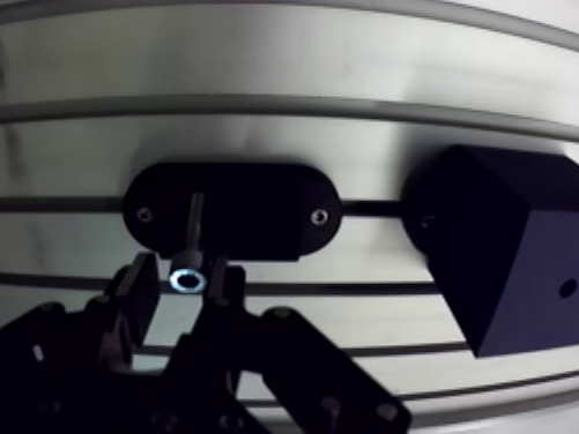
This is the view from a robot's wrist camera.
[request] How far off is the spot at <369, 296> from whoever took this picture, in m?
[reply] 0.246 meters
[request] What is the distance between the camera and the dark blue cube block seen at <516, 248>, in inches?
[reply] 6.0 inches
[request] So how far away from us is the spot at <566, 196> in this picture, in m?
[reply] 0.159 meters
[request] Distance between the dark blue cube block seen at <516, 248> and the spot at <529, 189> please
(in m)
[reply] 0.026 meters
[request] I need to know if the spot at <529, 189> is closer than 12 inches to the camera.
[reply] yep
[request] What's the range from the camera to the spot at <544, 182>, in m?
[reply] 0.169 meters
